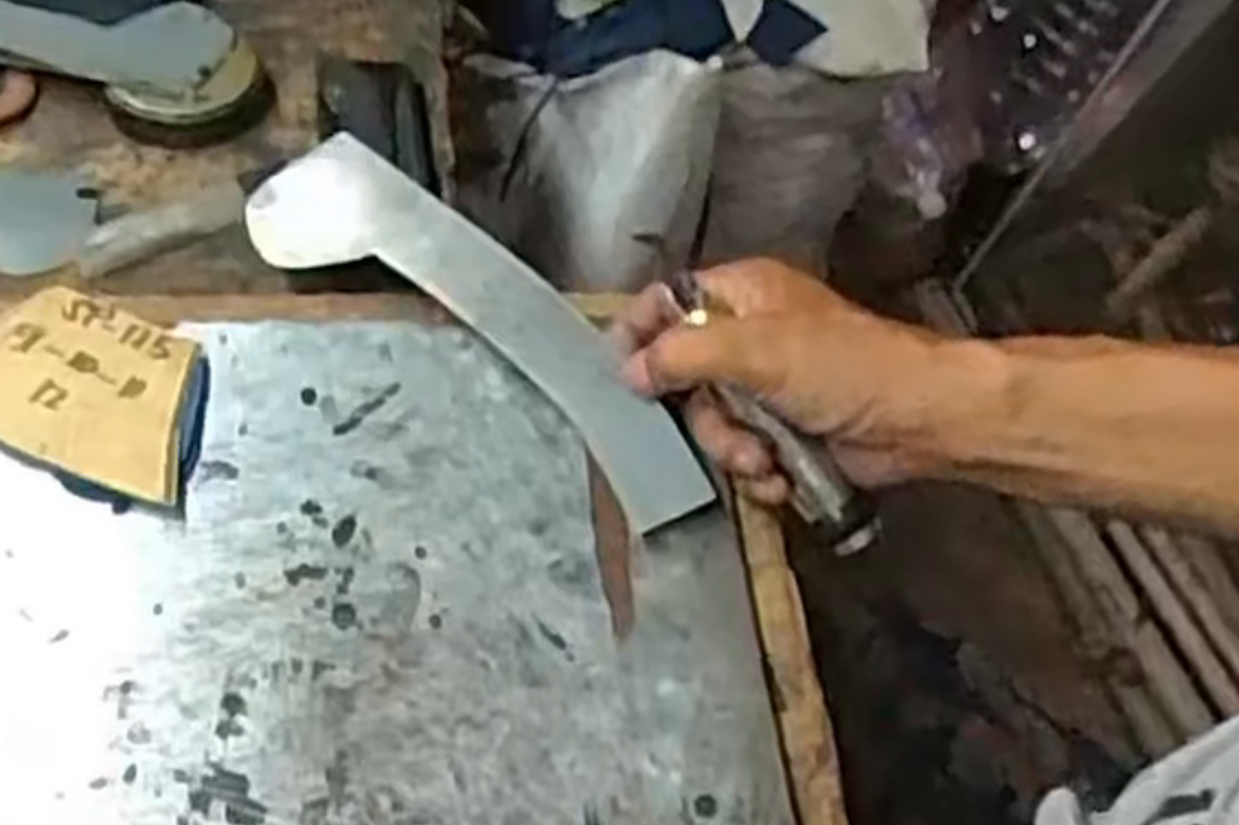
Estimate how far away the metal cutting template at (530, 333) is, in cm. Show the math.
Edge pixels: (275, 173), (716, 499)
Real span ≈ 22.1 cm
Apparent span = √((716 - 275)² + (499 - 173)²) = 548 px
Focal length ≈ 1430 px
Distance from the camera = focal length × real span / apparent span = 1430 × 22.1 / 548 = 57.7 cm
